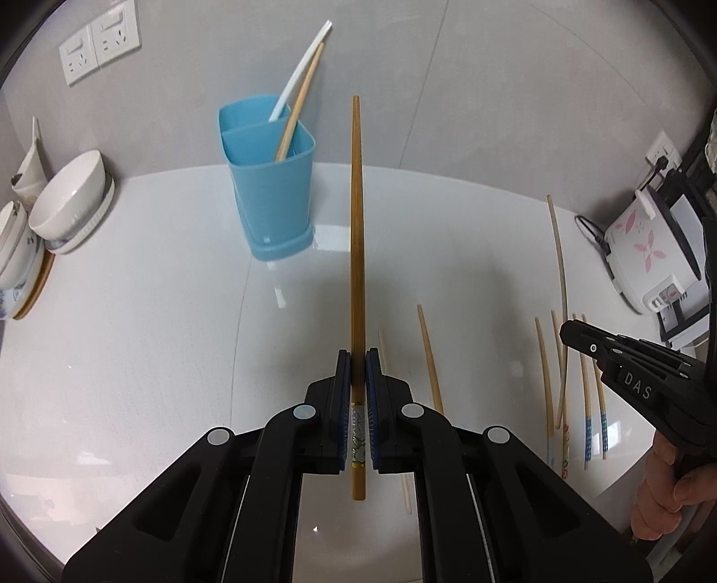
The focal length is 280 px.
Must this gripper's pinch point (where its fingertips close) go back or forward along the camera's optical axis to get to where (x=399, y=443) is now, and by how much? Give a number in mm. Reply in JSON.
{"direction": "back", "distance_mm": 63}

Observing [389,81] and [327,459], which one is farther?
[389,81]

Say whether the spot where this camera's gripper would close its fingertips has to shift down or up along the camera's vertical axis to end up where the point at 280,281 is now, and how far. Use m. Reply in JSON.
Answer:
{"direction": "up", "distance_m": 0.050}

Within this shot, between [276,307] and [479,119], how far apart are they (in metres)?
0.38

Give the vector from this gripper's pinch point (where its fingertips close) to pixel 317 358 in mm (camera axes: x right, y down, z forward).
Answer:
(-37, 26, 134)

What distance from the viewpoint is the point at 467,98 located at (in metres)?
0.29

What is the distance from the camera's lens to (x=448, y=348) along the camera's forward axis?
0.29m

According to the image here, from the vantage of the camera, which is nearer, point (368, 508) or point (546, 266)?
point (368, 508)

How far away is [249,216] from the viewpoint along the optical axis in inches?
9.75

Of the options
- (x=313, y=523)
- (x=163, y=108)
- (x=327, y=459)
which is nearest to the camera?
(x=327, y=459)

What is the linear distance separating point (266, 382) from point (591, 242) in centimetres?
66.0

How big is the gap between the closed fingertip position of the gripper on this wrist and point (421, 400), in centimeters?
15.8

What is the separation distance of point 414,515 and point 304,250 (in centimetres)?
31.1

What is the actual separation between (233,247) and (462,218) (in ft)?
1.05

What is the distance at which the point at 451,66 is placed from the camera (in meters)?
0.24

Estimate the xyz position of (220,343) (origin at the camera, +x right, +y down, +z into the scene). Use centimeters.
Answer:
(-13.8, 4.8, 25.6)

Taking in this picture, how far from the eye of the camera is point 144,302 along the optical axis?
0.26 m

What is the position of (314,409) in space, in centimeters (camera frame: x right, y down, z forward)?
(-1.2, 3.3, 7.5)

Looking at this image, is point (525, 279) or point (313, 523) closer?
point (313, 523)

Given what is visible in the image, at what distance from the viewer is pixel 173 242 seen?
301 mm

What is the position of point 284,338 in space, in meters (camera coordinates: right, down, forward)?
(-0.071, 0.042, 0.269)

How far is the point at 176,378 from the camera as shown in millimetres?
231

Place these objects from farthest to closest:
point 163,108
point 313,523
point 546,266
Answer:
point 546,266 → point 163,108 → point 313,523

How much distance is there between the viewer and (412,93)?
0.944 ft

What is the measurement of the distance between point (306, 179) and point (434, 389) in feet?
0.78

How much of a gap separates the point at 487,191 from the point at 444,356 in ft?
1.05

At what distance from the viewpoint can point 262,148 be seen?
25.8 cm
